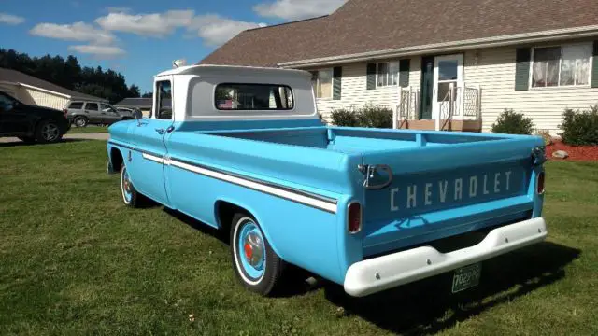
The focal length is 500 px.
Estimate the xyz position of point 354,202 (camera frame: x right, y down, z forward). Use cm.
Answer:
(29, 18, 266)

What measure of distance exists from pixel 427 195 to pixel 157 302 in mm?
2019

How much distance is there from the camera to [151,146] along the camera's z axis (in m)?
5.10

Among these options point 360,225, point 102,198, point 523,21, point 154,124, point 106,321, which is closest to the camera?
point 360,225

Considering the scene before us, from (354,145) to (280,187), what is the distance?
2.33 metres

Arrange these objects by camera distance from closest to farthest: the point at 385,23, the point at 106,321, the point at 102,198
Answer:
the point at 106,321 < the point at 102,198 < the point at 385,23

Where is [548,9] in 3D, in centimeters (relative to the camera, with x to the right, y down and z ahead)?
(670, -426, 1349)

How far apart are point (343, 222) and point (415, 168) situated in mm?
615

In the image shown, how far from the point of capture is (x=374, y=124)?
1605cm

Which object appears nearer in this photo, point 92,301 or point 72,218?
point 92,301

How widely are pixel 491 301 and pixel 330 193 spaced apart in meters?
1.69

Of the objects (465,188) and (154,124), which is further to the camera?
(154,124)

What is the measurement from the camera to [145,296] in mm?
3678

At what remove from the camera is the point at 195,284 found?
3.90m

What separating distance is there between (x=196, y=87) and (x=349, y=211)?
2.77m

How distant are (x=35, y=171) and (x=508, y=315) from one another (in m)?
9.17

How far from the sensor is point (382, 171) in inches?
110

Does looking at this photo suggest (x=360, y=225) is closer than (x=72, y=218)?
Yes

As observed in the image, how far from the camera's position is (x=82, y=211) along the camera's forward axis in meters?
6.30

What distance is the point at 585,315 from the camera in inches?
131

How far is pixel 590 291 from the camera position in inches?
146

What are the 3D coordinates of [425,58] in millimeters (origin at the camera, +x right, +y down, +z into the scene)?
(3934, -3411, 15586)

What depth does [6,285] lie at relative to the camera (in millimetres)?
3902
